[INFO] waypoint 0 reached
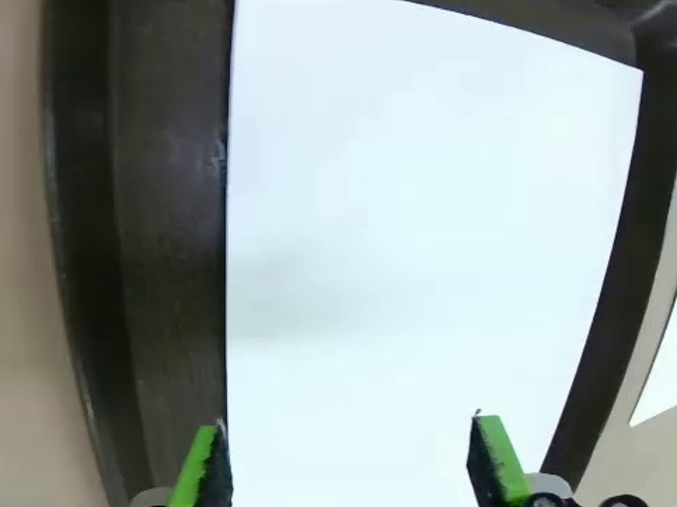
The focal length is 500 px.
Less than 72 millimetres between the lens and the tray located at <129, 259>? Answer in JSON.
{"value": false}

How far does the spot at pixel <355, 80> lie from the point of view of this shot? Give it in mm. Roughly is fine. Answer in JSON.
{"value_mm": 178}

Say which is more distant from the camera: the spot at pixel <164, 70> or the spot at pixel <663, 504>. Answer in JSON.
{"value": "spot at pixel <663, 504>"}

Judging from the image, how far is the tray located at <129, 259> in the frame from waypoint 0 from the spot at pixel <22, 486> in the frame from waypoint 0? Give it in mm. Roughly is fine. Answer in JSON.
{"value_mm": 124}

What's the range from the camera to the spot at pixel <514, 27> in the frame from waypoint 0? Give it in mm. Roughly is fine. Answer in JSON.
{"value_mm": 195}

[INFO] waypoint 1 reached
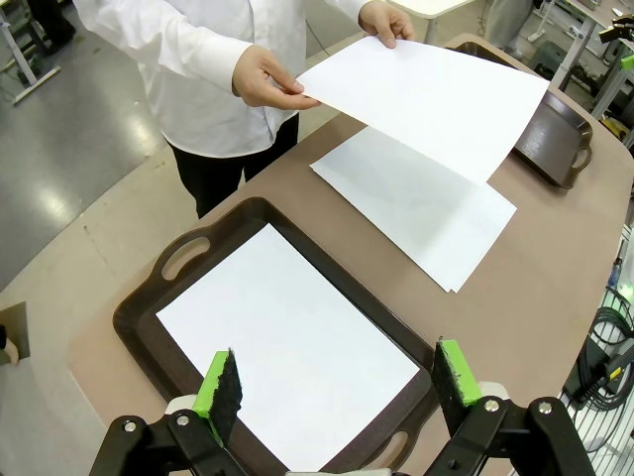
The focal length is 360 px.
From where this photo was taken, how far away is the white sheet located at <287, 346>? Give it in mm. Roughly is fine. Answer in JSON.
{"value_mm": 453}

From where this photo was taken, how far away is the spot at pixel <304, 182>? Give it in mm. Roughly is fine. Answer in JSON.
{"value_mm": 560}

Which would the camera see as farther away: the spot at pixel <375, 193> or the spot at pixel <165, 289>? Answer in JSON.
{"value": "spot at pixel <375, 193>"}

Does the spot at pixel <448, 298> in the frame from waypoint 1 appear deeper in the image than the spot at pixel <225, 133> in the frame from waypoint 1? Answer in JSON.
{"value": false}

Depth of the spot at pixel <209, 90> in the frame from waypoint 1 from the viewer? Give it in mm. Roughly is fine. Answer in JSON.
{"value_mm": 510}

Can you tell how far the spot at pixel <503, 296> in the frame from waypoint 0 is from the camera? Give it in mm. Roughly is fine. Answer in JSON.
{"value_mm": 243}

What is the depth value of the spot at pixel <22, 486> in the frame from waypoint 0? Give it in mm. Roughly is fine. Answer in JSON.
{"value_mm": 180}

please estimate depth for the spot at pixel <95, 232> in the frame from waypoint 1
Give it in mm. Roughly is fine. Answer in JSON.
{"value_mm": 1386}

